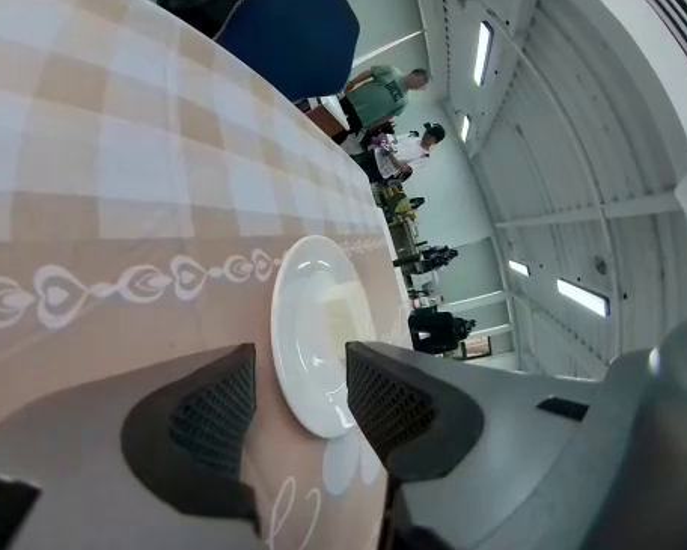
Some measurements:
lens-to-point x=261, y=214 distance:
135 mm
plate pixel:
x=321, y=324
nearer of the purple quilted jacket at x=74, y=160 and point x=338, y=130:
Can't see any purple quilted jacket
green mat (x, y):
Not in the image
